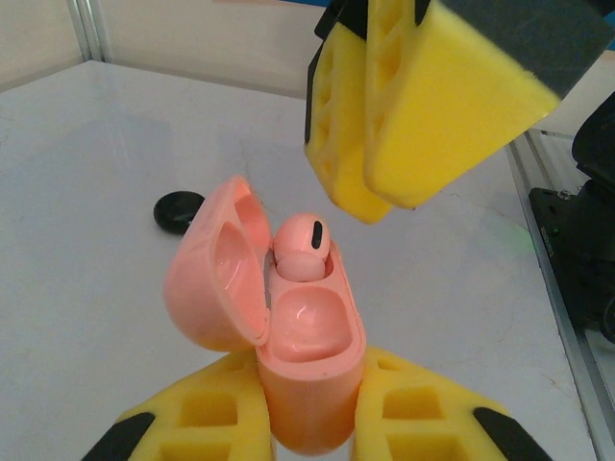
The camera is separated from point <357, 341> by 7.3 centimetres.
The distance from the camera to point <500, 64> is 7.3 centimetres.
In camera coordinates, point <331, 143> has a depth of 11.0 centimetres.
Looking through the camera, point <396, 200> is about 8.7 centimetres away.
